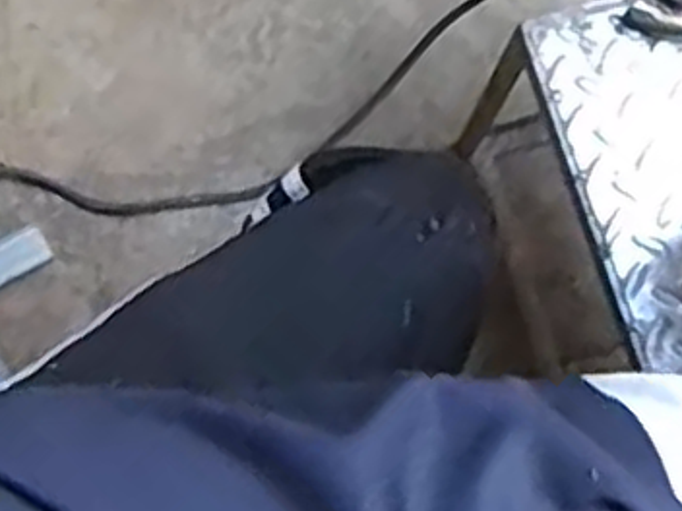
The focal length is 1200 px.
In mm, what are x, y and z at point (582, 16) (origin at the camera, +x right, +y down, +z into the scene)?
(169, -168, 835)

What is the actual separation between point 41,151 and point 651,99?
559mm

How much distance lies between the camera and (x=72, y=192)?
1090 mm

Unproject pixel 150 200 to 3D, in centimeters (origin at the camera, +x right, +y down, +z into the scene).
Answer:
(-17.8, -5.2, 111.2)

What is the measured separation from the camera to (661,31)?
82.9cm

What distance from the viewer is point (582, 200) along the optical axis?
31.66 inches

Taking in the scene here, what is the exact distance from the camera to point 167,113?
1.119 m

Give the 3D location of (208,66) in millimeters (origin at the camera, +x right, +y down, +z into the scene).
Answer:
(-126, -179, 1124)

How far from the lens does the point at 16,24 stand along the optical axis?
3.606 feet

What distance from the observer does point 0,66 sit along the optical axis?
1.092 m

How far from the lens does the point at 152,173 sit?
3.657ft

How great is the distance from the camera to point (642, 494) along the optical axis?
0.207 meters

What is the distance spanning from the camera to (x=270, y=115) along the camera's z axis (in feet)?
3.696

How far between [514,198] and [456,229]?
0.536 meters

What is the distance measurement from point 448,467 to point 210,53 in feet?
3.143
